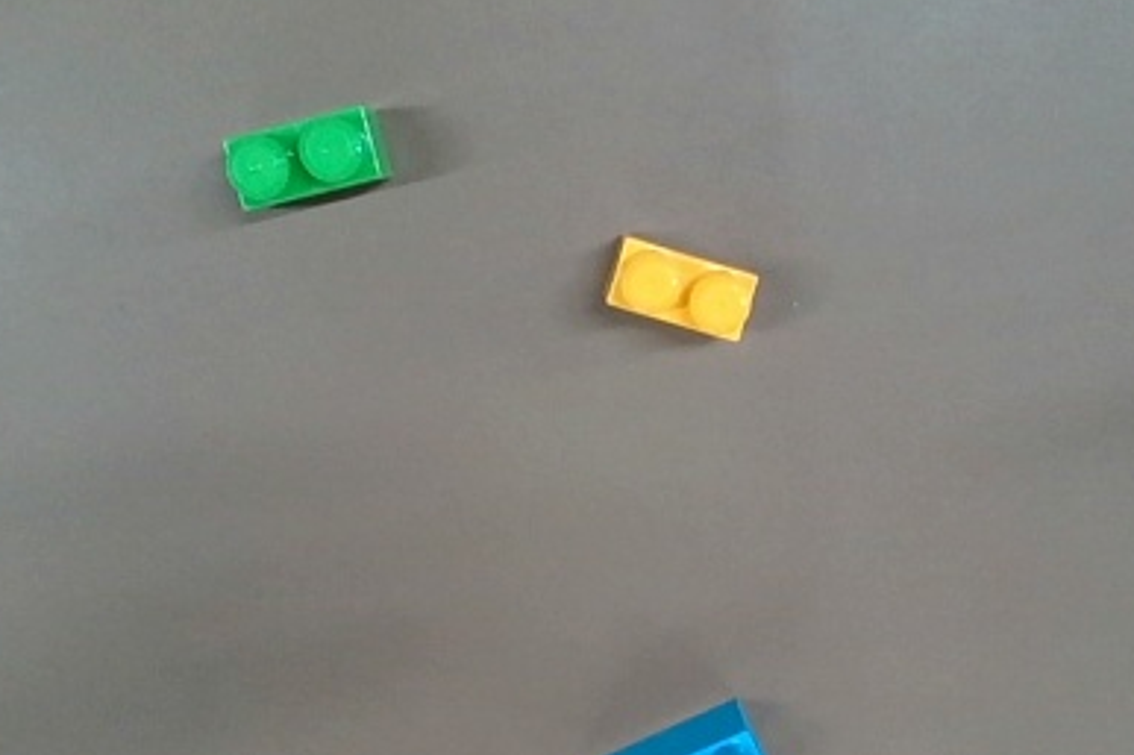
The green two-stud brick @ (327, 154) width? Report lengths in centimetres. about 3.1 centimetres
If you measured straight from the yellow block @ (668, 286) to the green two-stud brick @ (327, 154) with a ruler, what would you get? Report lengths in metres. about 0.154 metres
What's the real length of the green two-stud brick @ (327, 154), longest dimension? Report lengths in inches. about 2.6 inches
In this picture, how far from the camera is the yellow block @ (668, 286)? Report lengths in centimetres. about 49.7 centimetres
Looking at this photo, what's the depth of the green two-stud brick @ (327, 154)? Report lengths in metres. about 0.470 metres
